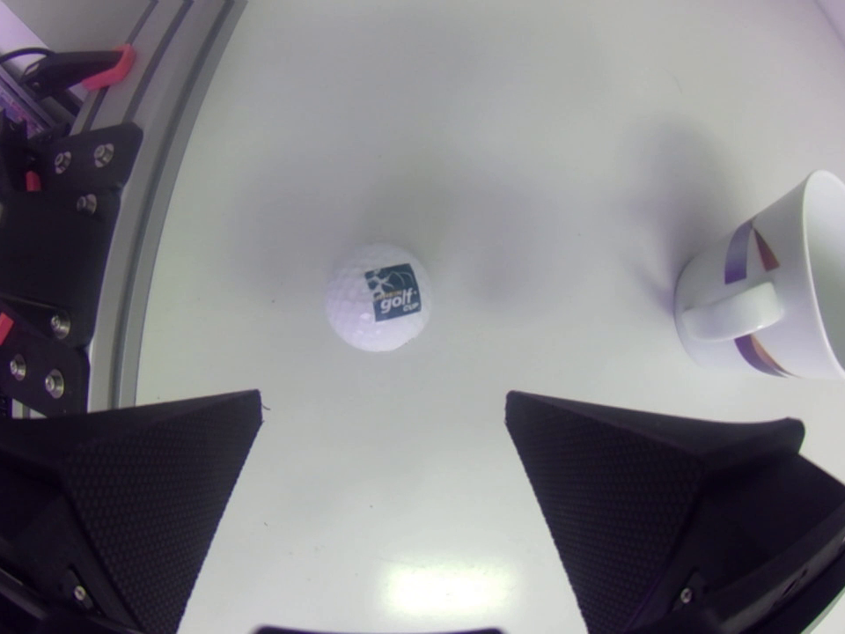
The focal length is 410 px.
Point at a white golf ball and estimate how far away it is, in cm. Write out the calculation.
Pixel: (378, 289)
Endpoints: (339, 336), (418, 263)
Size in the image = sqrt((418 - 339)^2 + (336 - 263)^2) = 108 px
Physical size: about 4.0 cm
Depth = focal length * physical size / size in the image = 410 * 4.0 / 108 = 15.2 cm
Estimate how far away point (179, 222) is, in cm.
20.2
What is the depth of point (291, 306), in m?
0.188
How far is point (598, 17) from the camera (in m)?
0.208
